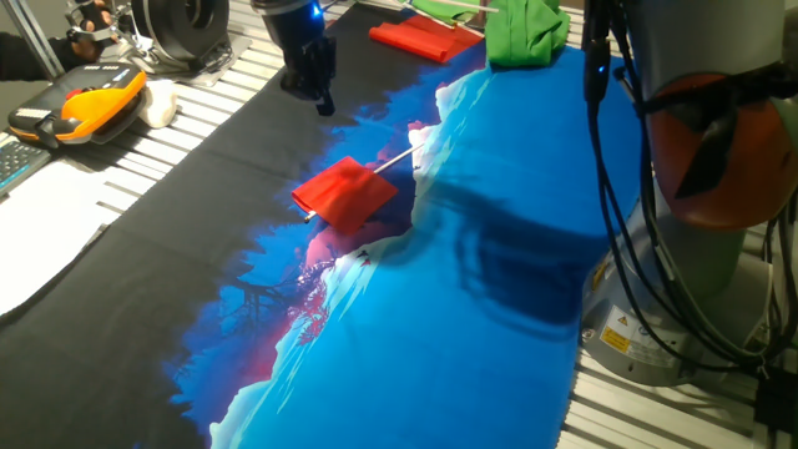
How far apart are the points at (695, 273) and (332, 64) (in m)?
0.537
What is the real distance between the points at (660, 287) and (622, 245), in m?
0.069
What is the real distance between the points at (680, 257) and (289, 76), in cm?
51.9
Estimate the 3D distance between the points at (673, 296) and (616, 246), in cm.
9.2
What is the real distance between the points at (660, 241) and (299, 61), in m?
0.492
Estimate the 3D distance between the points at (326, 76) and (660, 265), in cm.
49.4
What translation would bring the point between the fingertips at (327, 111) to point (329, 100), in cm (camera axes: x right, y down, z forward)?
0.5, -1.4, -1.2
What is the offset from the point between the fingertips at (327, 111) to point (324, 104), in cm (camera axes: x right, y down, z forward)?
0.0, -0.6, -2.5
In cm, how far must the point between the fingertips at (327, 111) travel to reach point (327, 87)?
3.7
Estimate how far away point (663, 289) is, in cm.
65.6
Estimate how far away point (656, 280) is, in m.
0.659
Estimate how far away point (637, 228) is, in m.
0.686
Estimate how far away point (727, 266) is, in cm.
63.9
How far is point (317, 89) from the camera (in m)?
0.785
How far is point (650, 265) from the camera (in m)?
0.664
